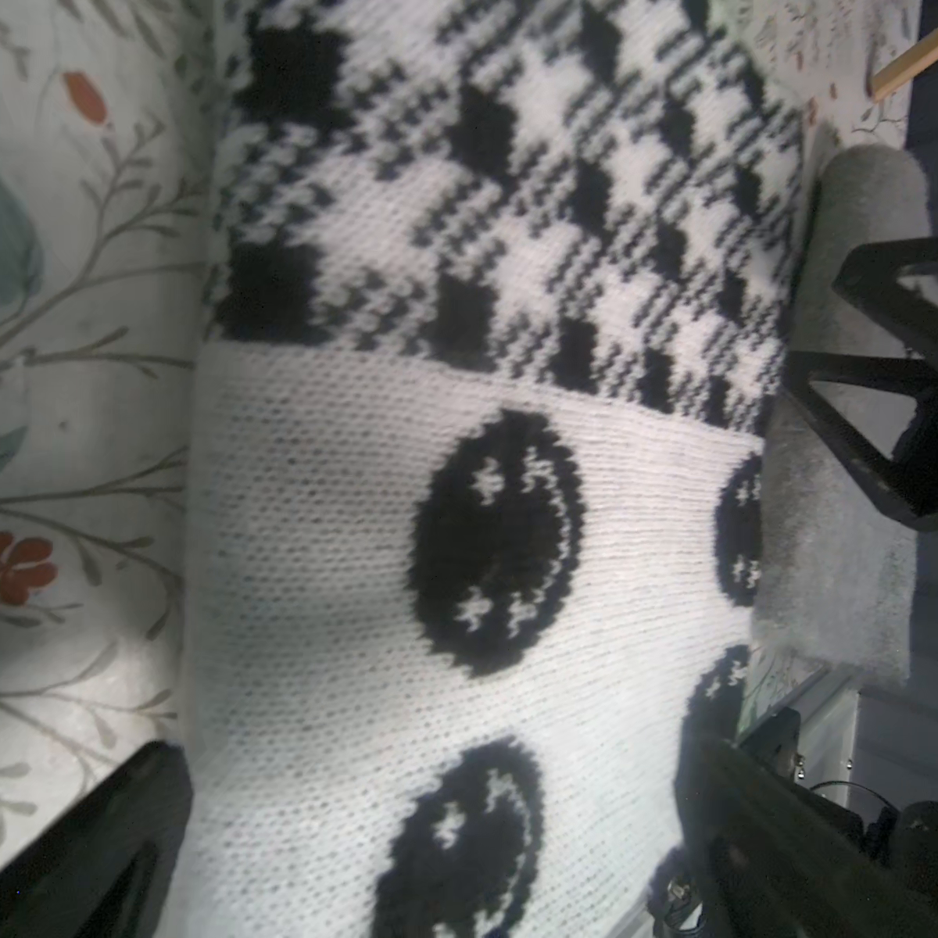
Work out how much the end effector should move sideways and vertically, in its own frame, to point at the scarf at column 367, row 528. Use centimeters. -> Left 1.2 cm; up 2.9 cm.
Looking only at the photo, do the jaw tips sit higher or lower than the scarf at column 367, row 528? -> Lower.
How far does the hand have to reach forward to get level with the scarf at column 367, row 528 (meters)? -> 0.028 m.
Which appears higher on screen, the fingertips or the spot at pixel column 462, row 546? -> The spot at pixel column 462, row 546.
